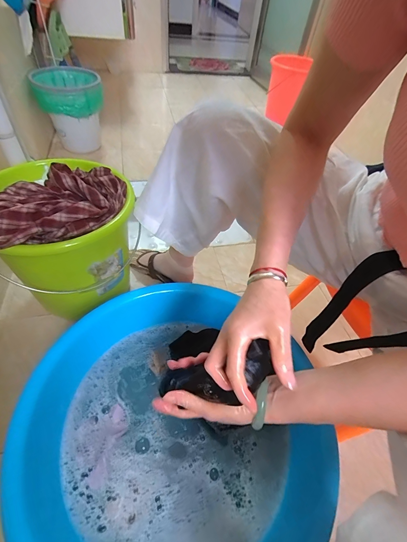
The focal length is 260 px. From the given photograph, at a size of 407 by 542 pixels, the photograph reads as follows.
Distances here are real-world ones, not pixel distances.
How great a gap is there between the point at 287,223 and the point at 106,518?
517mm

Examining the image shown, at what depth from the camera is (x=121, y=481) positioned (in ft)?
1.442

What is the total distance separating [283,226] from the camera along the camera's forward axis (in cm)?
32.4

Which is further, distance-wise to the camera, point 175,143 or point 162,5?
point 162,5

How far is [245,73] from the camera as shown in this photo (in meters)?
2.262

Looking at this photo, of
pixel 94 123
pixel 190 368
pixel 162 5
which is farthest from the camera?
pixel 162 5

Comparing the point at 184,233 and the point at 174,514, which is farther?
the point at 184,233

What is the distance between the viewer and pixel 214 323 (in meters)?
0.630

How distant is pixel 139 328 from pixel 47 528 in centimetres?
34.0

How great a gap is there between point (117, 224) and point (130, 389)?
333 mm

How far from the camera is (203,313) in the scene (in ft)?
2.041

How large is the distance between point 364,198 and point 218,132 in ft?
0.787

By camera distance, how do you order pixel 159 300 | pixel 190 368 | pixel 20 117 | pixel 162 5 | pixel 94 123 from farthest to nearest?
1. pixel 162 5
2. pixel 94 123
3. pixel 20 117
4. pixel 159 300
5. pixel 190 368

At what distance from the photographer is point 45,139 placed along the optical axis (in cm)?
117.6

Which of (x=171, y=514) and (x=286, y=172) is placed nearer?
(x=286, y=172)

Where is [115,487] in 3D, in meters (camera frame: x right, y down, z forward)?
(-0.145, 0.357, 0.434)

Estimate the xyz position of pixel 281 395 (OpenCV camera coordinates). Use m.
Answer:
(0.092, 0.147, 0.312)

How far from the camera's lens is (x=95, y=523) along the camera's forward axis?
40.3 centimetres

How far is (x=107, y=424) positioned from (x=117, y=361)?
0.391 feet

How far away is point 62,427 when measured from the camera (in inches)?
18.72

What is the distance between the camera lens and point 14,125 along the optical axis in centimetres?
98.1

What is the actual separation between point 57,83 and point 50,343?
1.035 m

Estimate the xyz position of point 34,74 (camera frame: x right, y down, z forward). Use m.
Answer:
(-0.674, -0.784, 1.050)
